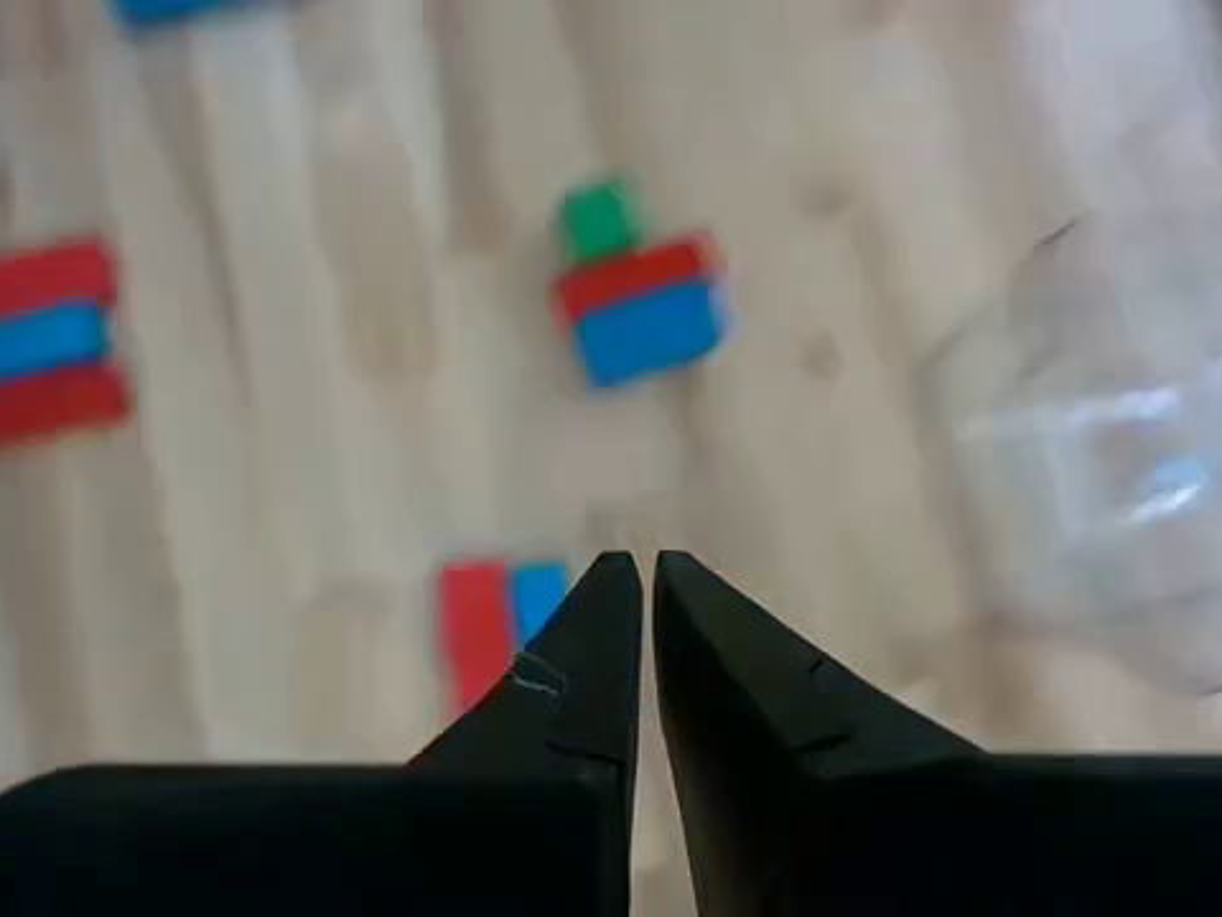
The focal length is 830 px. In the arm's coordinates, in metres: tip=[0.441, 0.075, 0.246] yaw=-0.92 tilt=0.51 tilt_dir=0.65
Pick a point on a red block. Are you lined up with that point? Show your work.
Red block: pixel (6, 284)
Where the gripper would land: (605, 583)
Offset right in the picture ≈ -0.257 m
Offset up in the picture ≈ 0.124 m
Picture right, in the arm's axes = (cos(yaw), sin(yaw)) = (cos(-0.92), sin(-0.92)) = (0.606, -0.796)
Picture up, in the arm's axes = (-sin(yaw), cos(yaw)) = (0.796, 0.606)
Move = offset right × picture right + offset up × picture up = -0.257 × (0.606, -0.796) + 0.124 × (0.796, 0.606) = (-0.057, 0.280) m
Target = tip + move = (0.441, 0.075) + (-0.057, 0.280) = (0.384, 0.355) m
Length of the move = √((-0.057)² + 0.280²) = 0.286 m
Lined up (within 0.02 m)? 0.286 ≥ 0.02, so no
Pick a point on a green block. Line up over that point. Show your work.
Green block: pixel (599, 205)
Where the gripper would land: (605, 583)
Offset right in the picture ≈ -0.004 m
Offset up in the picture ≈ 0.163 m
Picture right, in the arm's axes = (cos(yaw), sin(yaw)) = (cos(-0.92), sin(-0.92)) = (0.606, -0.796)
Picture up, in the arm's axes = (-sin(yaw), cos(yaw)) = (0.796, 0.606)
Move = offset right × picture right + offset up × picture up = -0.004 × (0.606, -0.796) + 0.163 × (0.796, 0.606) = (0.127, 0.102) m
Target = tip + move = (0.441, 0.075) + (0.127, 0.102) = (0.568, 0.177) m
Length of the move = √(0.127² + 0.102²) = 0.163 m
Lined up already (within 0.02 m)? 0.163 ≥ 0.02, so no
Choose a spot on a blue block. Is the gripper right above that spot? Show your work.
Blue block: pixel (52, 340)
Where the gripper would land: (605, 583)
Offset right in the picture ≈ -0.235 m
Offset up in the picture ≈ 0.100 m
Picture right, in the arm's axes = (cos(yaw), sin(yaw)) = (cos(-0.92), sin(-0.92)) = (0.606, -0.796)
Picture up, in the arm's axes = (-sin(yaw), cos(yaw)) = (0.796, 0.606)
Move = offset right × picture right + offset up × picture up = -0.235 × (0.606, -0.796) + 0.100 × (0.796, 0.606) = (-0.063, 0.248) m
Target = tip + move = (0.441, 0.075) + (-0.063, 0.248) = (0.378, 0.323) m
Length of the move = √((-0.063)² + 0.248²) = 0.256 m
Lined up (within 0.02 m)? 0.256 ≥ 0.02, so no
